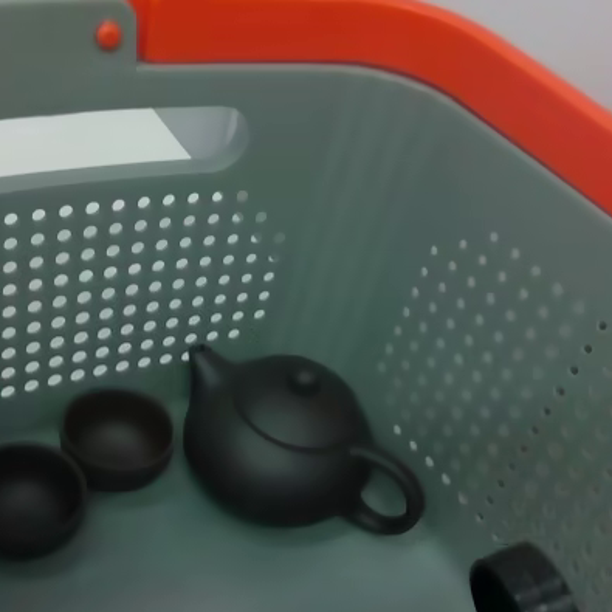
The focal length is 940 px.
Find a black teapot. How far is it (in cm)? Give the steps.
Pixel: (278, 440)
Endpoints: (298, 523), (312, 361)
Size in pixels = √((312 - 298)² + (523 - 361)²) = 163 px
Physical size ≈ 6.9 cm
Distance from the camera = focal length × physical size / size in pixels = 940 × 6.9 / 163 = 39.8 cm
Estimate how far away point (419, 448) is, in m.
0.411
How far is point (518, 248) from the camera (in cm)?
34.4
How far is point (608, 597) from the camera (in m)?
0.338
